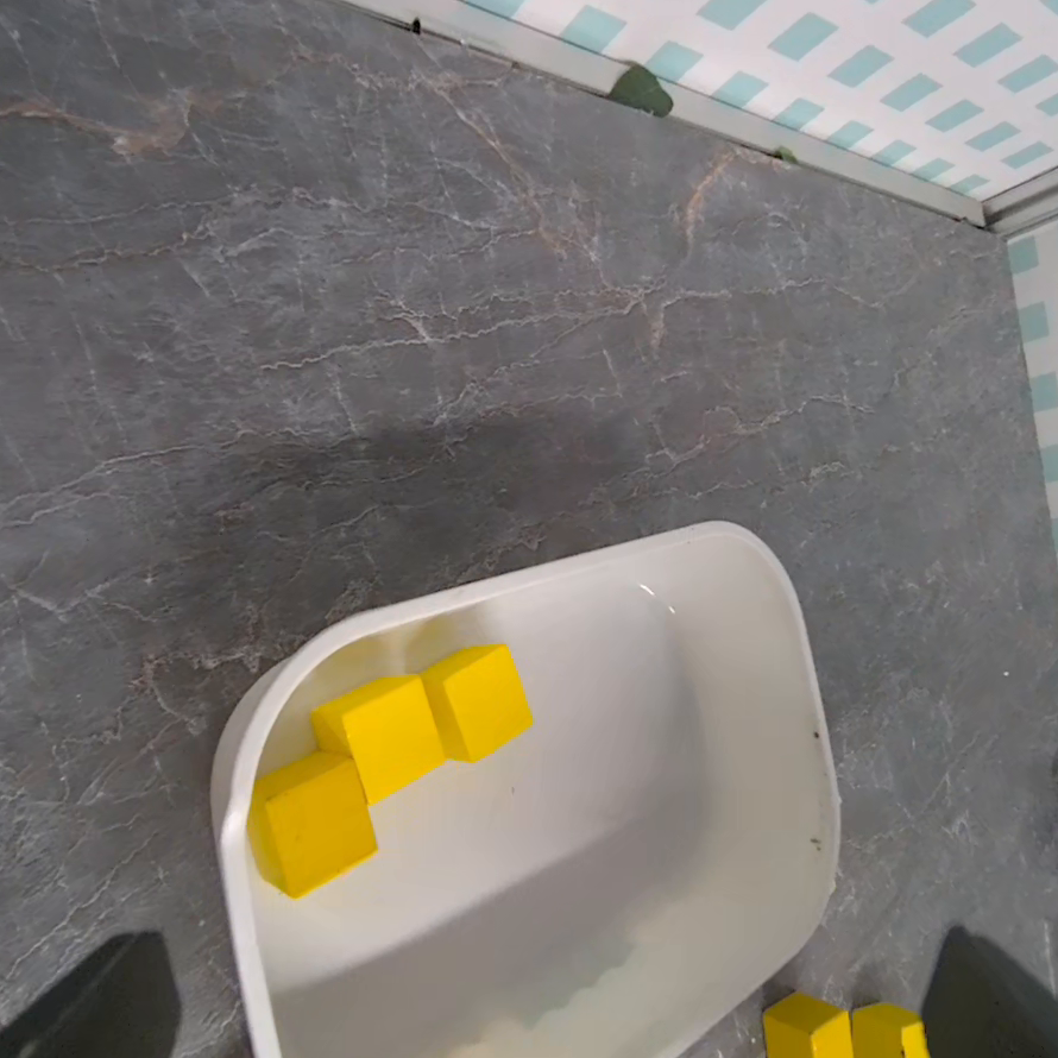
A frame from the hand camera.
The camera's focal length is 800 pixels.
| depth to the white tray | 13.1 inches |
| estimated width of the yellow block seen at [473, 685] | 1.3 inches |
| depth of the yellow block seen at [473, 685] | 11.0 inches |
